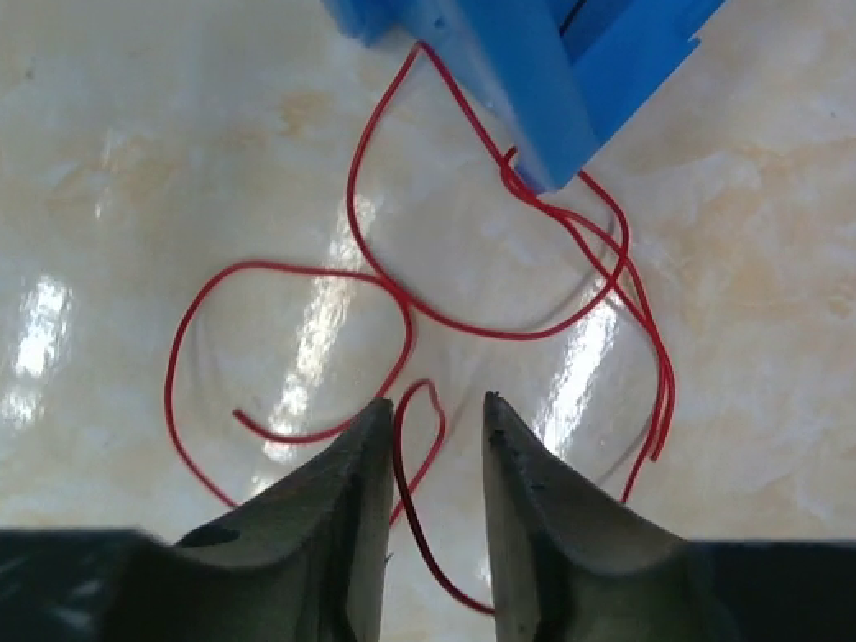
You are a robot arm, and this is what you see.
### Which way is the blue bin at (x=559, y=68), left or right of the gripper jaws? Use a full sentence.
For alignment with the blue bin, the direction of travel is right.

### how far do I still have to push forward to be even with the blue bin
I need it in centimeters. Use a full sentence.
In the gripper's forward direction, the gap from the tips to the blue bin measures 1.5 centimetres.

